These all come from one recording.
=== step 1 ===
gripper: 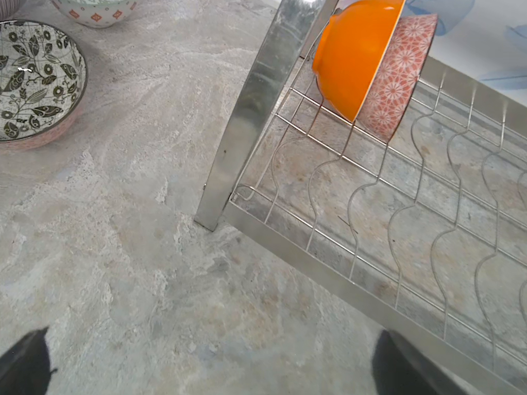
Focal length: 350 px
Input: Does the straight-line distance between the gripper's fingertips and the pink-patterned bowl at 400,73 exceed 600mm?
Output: No.
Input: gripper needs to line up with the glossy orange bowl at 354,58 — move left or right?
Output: Right.
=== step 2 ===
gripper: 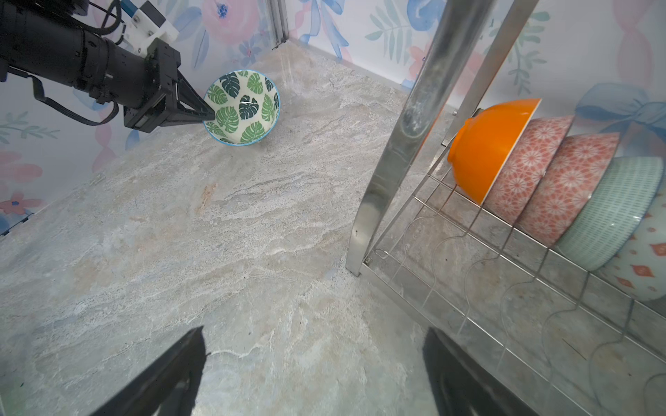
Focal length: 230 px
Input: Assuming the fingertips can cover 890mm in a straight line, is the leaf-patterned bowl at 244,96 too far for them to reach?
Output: No.
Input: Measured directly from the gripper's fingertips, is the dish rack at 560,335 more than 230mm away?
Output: Yes.
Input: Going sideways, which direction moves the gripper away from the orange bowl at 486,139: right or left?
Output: Left.
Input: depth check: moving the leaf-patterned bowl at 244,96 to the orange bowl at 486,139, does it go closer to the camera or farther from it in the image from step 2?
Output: Closer.
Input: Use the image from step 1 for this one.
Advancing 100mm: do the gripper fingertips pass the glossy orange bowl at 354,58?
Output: No.
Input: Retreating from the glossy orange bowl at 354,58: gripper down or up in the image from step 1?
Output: Down.
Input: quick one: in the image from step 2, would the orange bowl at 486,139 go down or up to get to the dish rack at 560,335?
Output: Down.
